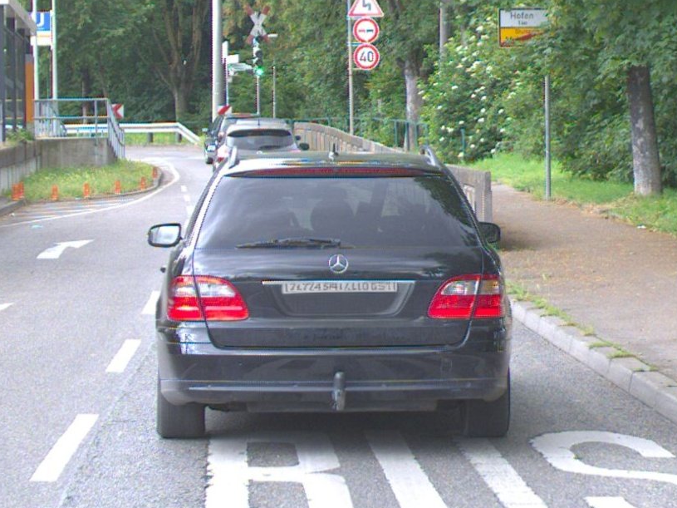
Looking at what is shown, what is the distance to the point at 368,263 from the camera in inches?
516

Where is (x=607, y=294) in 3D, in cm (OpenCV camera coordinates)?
(233, 35, 2458)

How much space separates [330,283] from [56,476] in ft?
5.07

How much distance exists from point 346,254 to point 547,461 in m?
1.67

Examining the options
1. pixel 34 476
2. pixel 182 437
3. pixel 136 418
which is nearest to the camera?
pixel 34 476

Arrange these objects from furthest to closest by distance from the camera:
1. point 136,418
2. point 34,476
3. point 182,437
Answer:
point 136,418
point 182,437
point 34,476

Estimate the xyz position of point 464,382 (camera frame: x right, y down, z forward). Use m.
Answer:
(0.58, 0.59, 13.08)

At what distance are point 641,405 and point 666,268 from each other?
37.6ft

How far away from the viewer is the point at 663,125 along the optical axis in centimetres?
4180

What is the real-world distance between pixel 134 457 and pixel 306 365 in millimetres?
1048

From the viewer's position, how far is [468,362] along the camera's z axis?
1317cm

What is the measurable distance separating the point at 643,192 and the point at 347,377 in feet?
98.2

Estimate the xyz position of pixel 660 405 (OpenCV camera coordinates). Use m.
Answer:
(1.87, 0.87, 16.48)

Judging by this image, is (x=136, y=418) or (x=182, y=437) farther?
(x=136, y=418)

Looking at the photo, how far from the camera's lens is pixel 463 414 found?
1340cm

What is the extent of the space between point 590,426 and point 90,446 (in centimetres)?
290

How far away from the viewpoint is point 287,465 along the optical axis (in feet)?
44.6

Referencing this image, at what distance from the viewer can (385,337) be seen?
1305cm

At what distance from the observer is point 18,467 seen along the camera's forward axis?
44.3 ft

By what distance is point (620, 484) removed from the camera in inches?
510

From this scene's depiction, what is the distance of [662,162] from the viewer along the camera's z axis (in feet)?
137

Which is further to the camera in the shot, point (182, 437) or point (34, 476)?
point (182, 437)
